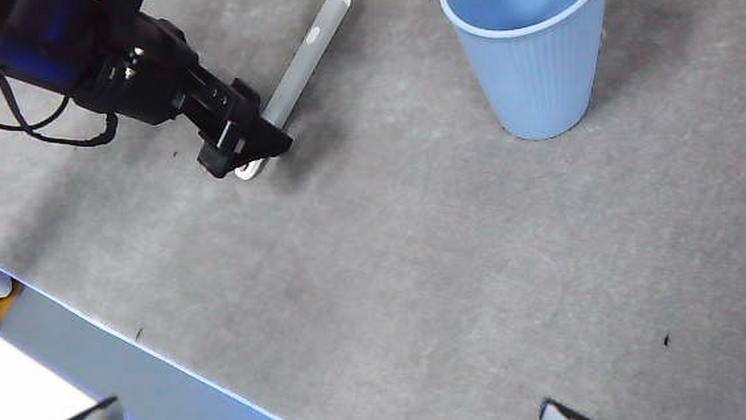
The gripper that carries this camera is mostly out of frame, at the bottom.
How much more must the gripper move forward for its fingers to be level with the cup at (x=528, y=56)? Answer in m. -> 0.201 m
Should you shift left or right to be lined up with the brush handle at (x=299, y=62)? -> left
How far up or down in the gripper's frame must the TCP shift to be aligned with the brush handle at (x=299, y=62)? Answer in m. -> up: 0.075 m
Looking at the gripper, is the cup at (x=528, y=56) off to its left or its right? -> right
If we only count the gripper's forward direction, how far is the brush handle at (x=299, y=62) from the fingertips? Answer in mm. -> 375 mm
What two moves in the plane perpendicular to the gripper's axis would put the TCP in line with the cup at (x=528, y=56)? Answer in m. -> right: 0.096 m / up: 0.077 m
